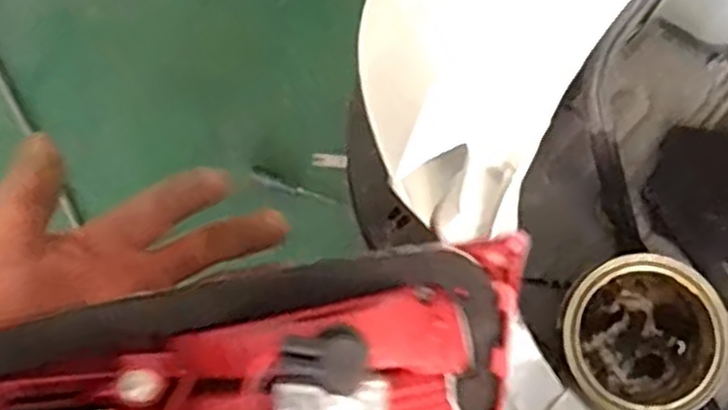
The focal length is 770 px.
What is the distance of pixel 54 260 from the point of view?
360mm

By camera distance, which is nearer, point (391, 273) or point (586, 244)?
point (391, 273)

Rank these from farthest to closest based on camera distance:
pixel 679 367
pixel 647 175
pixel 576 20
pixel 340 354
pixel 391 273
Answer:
pixel 647 175 → pixel 679 367 → pixel 576 20 → pixel 391 273 → pixel 340 354

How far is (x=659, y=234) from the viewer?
36.83 inches

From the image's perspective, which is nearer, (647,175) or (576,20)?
(576,20)

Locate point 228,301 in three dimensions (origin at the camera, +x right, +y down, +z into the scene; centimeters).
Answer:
(-5.0, 3.6, 29.8)

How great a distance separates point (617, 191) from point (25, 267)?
2.259ft

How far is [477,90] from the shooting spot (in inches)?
18.84

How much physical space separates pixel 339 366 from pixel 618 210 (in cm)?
69.4

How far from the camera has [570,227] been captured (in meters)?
0.952

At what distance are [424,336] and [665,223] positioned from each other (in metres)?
0.720

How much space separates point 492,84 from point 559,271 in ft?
1.698

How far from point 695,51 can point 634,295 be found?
36.0cm

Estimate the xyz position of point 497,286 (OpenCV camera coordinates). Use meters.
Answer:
(0.055, 0.034, 0.317)

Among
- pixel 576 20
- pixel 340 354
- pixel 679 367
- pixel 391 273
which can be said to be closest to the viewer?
pixel 340 354

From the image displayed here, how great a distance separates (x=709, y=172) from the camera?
0.909m

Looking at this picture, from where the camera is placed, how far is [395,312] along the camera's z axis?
0.293 m

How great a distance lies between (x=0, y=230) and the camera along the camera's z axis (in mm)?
346

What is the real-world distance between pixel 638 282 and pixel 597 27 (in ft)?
1.671

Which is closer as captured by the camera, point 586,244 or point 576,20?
point 576,20

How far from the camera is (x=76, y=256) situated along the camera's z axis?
366 millimetres

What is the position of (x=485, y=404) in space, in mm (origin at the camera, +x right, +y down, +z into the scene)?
(51, 83, 319)

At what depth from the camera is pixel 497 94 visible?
47.7 cm
